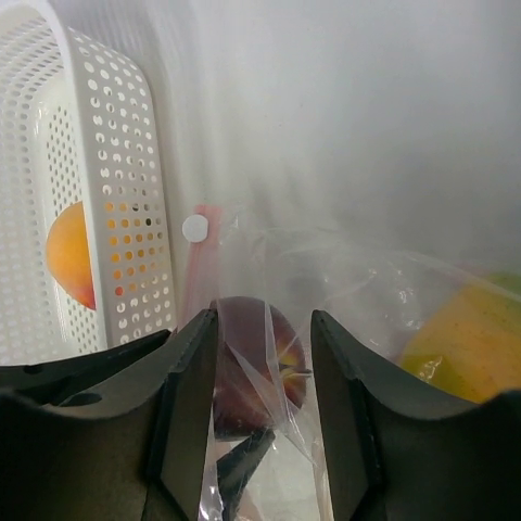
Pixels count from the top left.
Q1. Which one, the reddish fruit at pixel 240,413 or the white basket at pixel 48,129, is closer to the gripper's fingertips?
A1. the reddish fruit

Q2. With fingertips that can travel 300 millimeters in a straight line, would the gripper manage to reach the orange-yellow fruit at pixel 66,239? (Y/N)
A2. Y

